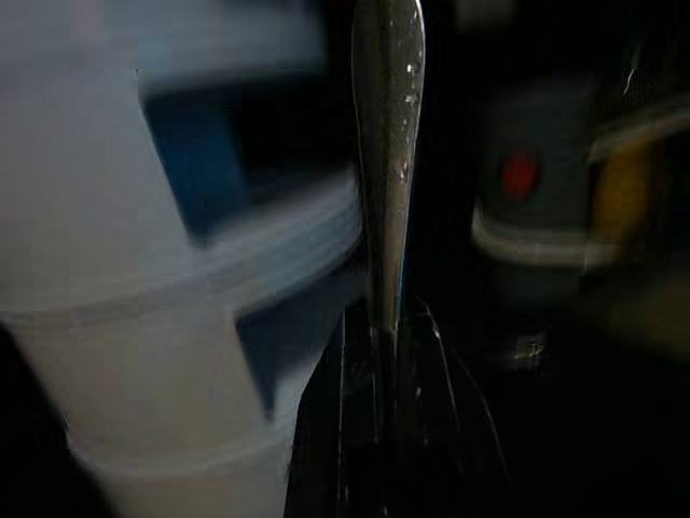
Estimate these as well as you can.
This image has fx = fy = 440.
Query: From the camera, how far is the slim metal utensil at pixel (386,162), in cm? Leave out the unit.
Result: 7.9
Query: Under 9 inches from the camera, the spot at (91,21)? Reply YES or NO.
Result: YES.
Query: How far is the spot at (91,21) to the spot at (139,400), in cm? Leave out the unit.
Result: 17.1
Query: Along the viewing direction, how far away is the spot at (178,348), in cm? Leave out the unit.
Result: 21.1
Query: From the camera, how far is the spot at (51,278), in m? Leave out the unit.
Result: 0.196
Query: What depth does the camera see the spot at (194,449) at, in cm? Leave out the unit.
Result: 23.1
